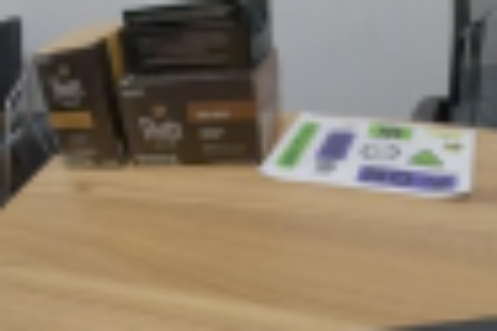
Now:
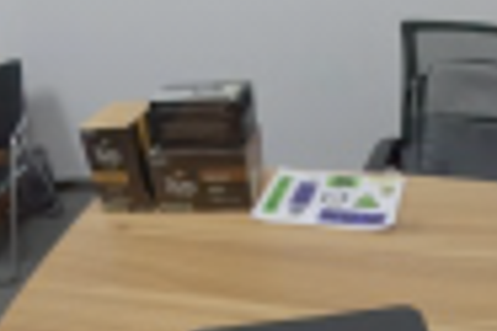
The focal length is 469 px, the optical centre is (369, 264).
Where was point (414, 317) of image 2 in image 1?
out of view
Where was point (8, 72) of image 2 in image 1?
[7, 29]
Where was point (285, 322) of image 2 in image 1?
out of view
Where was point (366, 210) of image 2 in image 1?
[425, 170]
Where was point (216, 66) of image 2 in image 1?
hidden
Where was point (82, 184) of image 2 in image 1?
hidden
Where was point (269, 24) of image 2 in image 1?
out of view
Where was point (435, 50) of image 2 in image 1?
out of view
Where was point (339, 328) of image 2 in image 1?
out of view
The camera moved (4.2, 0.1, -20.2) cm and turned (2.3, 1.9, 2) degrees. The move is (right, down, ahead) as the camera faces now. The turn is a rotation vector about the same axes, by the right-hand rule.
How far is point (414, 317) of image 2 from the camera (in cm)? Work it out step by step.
Match in image 1: out of view, so can't triangulate
Estimated depth: about 49.8 cm
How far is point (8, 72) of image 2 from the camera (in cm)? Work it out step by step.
Match in image 1: (7, 29)
Lens distortion: too large to triangulate
Estimated depth: about 138.4 cm
